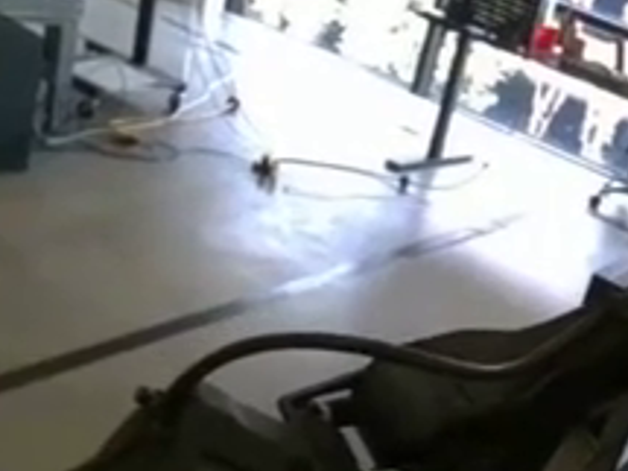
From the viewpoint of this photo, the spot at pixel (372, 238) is 401 cm away.
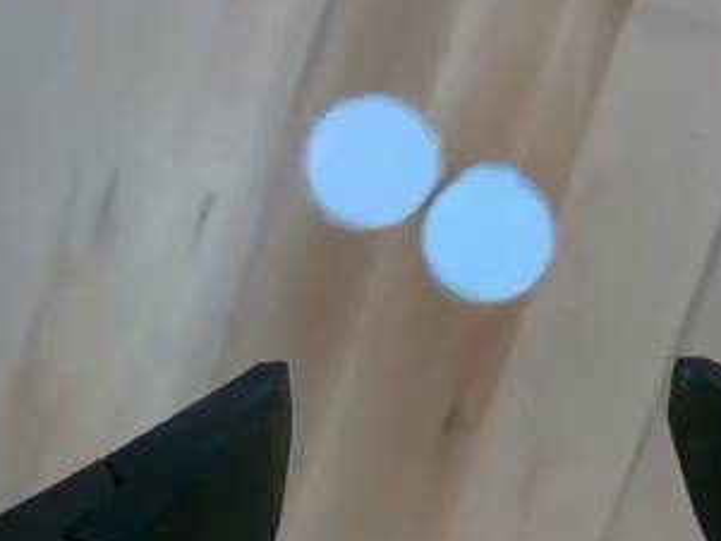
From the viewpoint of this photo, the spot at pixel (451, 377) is 22 cm away.
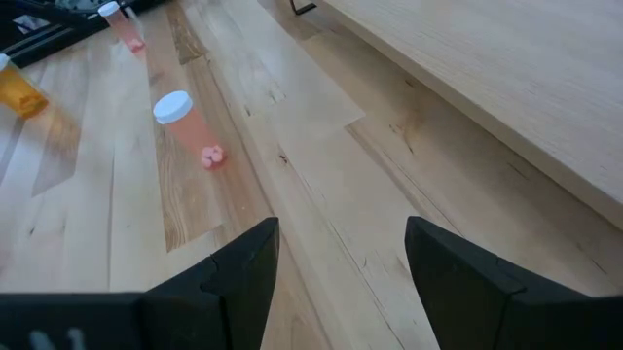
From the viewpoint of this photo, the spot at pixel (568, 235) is 16 cm away.
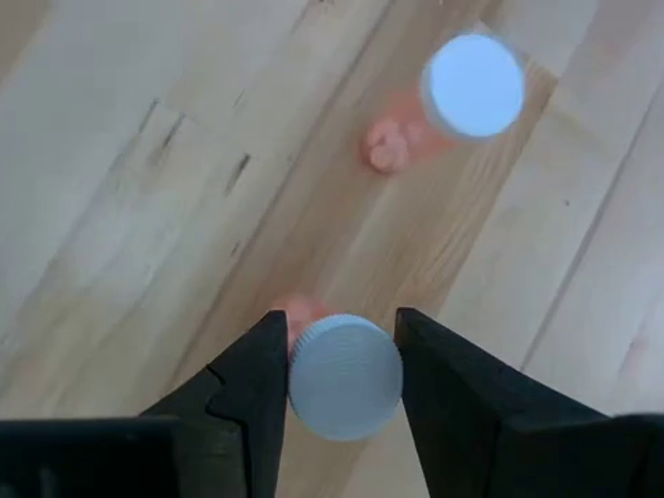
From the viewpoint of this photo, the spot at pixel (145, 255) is 15 cm away.
